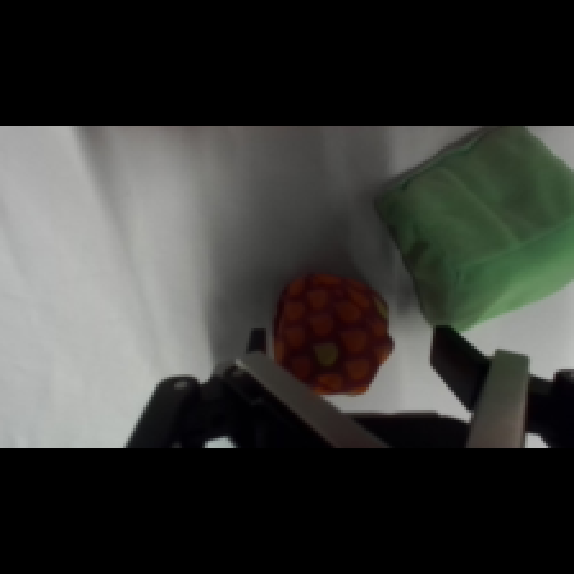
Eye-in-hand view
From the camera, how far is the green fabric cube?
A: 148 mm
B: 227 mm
A: 148 mm
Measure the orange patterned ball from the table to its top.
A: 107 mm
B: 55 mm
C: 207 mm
B: 55 mm
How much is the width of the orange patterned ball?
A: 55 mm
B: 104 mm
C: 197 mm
A: 55 mm
